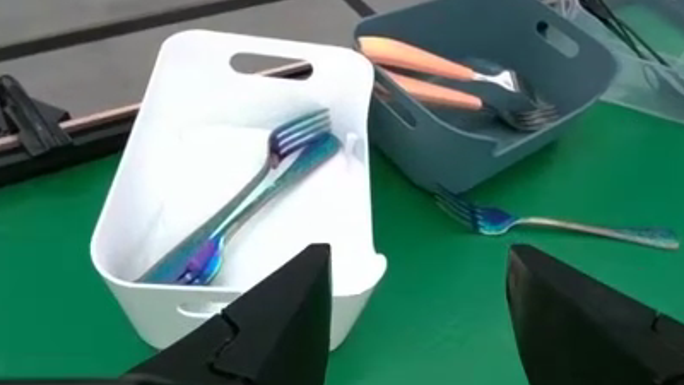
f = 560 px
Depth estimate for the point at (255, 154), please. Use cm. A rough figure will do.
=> The depth is 40 cm.
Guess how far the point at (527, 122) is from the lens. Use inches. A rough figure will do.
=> It's about 19 in away.
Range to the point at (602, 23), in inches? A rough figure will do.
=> 21 in or so.
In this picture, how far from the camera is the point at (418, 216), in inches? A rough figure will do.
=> About 16 in.
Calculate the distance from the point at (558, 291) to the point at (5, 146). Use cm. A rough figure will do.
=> roughly 39 cm
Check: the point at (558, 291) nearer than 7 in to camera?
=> Yes.
